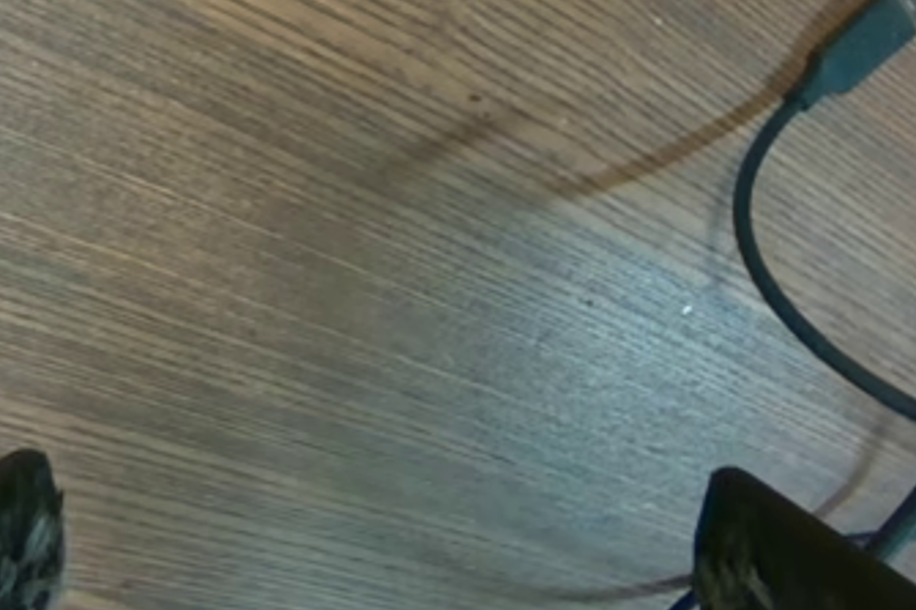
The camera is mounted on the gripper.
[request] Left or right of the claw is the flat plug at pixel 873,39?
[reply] right
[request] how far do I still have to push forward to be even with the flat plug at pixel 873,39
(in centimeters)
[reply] 15.5
